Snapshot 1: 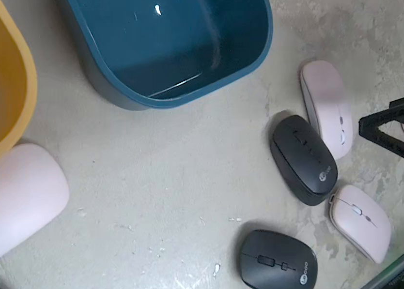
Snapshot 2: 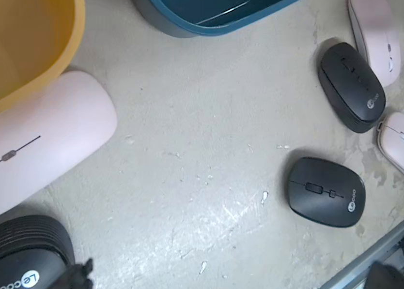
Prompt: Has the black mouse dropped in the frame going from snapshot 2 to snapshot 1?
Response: Yes

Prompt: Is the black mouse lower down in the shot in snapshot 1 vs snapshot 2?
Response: Yes

